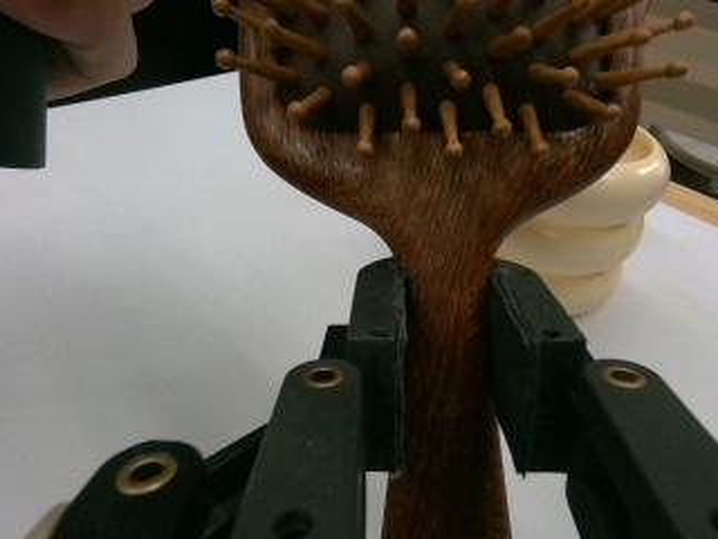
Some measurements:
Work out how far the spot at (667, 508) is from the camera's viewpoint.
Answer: Around 0.044m.
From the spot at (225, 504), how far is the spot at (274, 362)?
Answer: roughly 0.190m
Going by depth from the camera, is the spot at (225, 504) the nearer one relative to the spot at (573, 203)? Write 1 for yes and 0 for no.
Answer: 1
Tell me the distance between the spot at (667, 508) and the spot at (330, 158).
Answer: Somewhere around 0.072m.
